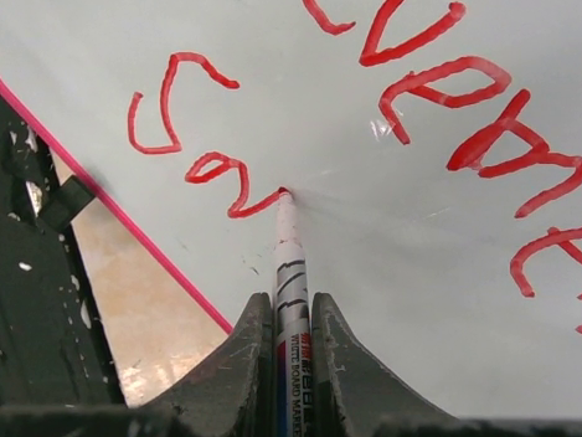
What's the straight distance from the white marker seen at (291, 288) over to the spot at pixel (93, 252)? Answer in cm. 17.5 centimeters
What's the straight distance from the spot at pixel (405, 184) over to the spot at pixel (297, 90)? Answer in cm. 4.4 centimeters
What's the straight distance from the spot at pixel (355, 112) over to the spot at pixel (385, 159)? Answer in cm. 1.7 centimeters
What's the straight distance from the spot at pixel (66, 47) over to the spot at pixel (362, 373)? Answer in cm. 17.2 centimeters
